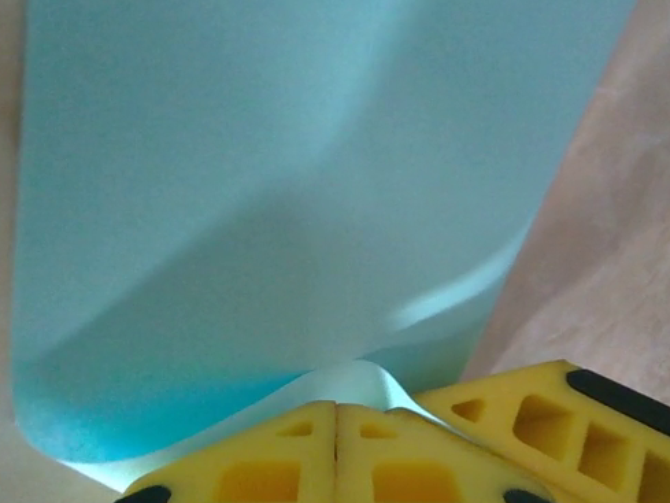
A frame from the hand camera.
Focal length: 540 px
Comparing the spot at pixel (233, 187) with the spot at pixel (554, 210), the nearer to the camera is the spot at pixel (233, 187).
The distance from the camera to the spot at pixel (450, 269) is 11.3 cm.
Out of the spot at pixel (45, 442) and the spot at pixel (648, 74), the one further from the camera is the spot at pixel (648, 74).
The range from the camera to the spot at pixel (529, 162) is 11.6 cm.
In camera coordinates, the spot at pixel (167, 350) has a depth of 7.7 cm.
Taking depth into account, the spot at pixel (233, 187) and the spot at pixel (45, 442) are 4.1 cm apart.
